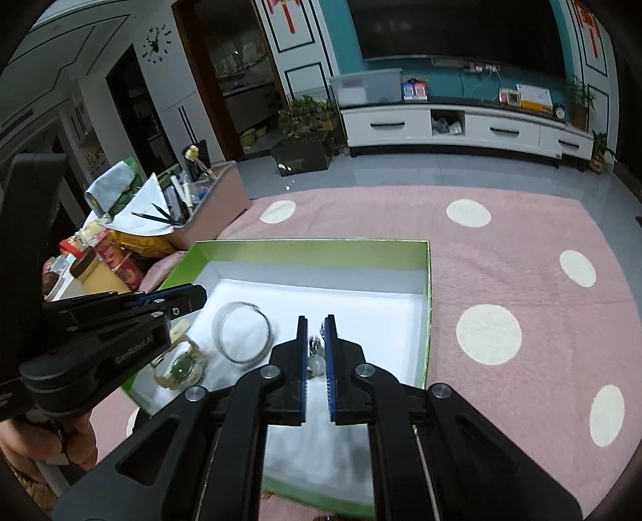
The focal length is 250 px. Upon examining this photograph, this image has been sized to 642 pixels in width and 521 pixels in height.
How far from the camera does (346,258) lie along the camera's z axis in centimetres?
23.5

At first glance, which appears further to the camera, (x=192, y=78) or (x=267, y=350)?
(x=192, y=78)

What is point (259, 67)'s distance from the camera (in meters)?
2.900

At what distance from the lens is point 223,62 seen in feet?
9.184

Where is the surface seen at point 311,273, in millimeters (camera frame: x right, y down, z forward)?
(-6, 14, 265)

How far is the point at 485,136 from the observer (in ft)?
3.937

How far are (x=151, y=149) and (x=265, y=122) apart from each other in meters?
1.897

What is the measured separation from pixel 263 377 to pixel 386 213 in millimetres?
329

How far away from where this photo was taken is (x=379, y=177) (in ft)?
4.592

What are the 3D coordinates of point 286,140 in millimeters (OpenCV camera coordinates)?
(-230, -898, 1690)

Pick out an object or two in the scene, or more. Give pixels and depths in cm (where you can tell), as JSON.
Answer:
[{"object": "small silver keychain-like trinket", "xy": [315, 355]}, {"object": "silver bangle", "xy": [241, 339]}, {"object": "watch", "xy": [181, 367], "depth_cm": 20.9}]

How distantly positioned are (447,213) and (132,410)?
0.514 m

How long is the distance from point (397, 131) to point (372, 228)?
4.680 ft

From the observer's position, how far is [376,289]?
25.2 cm

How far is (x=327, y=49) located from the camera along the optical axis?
134.8 centimetres

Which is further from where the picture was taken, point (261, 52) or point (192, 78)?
point (261, 52)

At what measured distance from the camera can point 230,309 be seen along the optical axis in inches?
11.39

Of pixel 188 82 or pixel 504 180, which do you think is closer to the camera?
pixel 504 180
